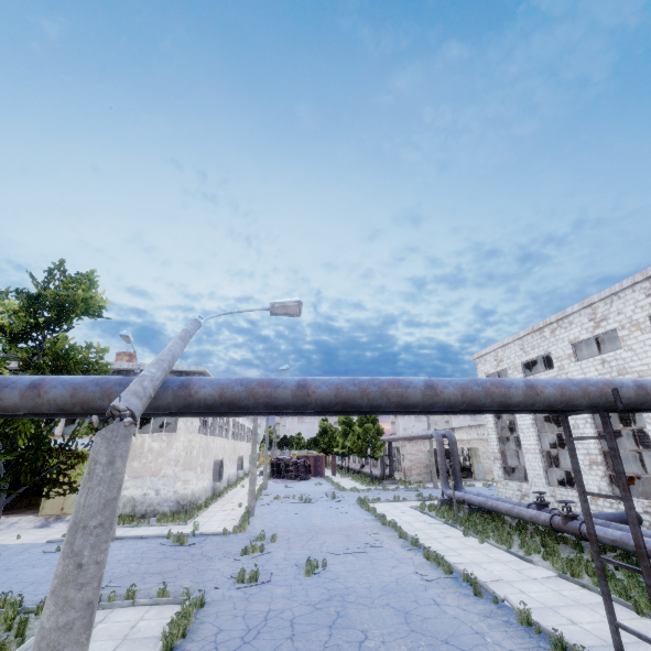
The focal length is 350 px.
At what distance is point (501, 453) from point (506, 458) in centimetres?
85

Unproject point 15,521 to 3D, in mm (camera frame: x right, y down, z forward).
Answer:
(-19340, 12307, 22233)

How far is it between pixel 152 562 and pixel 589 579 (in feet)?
52.3

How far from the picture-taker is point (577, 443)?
19.2 metres

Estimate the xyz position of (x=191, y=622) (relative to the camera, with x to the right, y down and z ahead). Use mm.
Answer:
(-3414, 7582, 9043)

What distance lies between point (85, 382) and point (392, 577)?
11852 millimetres

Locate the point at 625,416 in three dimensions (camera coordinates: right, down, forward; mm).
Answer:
(24897, 7665, 29225)

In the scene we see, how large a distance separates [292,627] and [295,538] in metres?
9.42

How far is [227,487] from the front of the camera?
125ft

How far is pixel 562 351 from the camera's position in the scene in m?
20.4

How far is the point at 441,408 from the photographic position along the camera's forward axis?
616cm

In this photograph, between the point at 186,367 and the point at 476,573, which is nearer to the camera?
the point at 476,573

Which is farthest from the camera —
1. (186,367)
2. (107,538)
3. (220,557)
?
(186,367)

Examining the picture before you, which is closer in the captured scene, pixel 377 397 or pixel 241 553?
pixel 377 397

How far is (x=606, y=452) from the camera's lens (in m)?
18.5

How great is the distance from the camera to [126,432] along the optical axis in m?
4.23

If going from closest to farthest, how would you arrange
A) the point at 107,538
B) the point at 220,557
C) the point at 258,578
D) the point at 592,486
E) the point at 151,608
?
the point at 107,538
the point at 151,608
the point at 258,578
the point at 220,557
the point at 592,486

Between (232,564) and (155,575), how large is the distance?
2738mm

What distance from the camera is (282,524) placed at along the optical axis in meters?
21.0

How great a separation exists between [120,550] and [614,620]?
18308 mm

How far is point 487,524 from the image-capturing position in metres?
19.1

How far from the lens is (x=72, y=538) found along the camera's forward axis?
11.8ft
